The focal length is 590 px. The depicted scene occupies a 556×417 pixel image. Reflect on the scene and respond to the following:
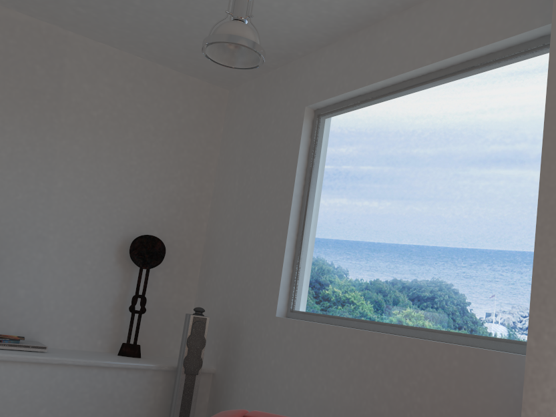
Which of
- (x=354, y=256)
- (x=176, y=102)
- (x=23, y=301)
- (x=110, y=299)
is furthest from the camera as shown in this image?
(x=176, y=102)

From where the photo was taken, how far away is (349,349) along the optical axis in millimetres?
4002

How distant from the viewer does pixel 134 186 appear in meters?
5.78

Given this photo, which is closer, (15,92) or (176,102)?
(15,92)

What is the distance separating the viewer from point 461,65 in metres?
3.85

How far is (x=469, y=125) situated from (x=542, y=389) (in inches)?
68.6

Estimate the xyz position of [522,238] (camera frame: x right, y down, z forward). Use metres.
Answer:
(1.35, 0.17, 3.23)

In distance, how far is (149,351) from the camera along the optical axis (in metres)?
5.76

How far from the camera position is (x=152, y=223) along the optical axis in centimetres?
585

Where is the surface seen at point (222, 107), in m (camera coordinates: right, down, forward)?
(-0.59, -1.08, 6.38)

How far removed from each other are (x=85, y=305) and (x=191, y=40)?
258 cm

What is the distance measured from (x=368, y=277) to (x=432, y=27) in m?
1.77

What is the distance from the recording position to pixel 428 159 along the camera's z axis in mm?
3954

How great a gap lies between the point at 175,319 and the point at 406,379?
3000 millimetres

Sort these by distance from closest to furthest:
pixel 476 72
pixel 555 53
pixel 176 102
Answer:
pixel 555 53 < pixel 476 72 < pixel 176 102

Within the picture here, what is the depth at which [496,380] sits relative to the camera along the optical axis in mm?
3028

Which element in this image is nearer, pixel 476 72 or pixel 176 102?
pixel 476 72

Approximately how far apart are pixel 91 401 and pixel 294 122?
2888 mm

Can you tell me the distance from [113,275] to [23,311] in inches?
32.9

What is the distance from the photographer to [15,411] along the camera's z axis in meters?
4.52

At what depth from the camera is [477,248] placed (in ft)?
11.4

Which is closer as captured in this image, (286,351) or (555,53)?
(555,53)

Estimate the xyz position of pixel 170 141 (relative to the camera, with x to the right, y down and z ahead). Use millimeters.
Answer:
(-1082, -672, 6019)
